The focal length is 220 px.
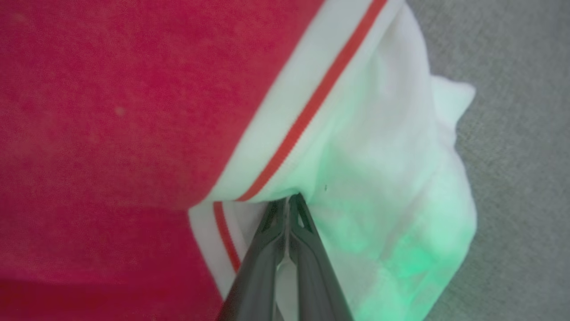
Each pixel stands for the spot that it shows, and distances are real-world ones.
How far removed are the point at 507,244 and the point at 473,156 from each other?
0.044 metres

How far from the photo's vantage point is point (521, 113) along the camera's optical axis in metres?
0.091

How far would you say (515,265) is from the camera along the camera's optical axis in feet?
0.301

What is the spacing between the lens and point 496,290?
90 mm

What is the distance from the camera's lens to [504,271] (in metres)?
0.091

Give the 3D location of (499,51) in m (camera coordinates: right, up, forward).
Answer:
(0.093, 0.047, 0.090)

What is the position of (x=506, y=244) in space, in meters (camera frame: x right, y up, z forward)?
(0.096, -0.036, 0.090)

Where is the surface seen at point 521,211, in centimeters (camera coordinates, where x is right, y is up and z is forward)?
(10.4, -2.3, 9.1)

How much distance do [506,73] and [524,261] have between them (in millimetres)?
84

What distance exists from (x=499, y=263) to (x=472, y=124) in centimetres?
6.1

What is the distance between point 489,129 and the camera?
0.087 m

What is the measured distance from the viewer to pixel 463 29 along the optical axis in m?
0.086

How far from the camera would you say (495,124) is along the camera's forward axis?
0.088m

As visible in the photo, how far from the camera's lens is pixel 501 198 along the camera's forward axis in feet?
0.290

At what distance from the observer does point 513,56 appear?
9.1 cm
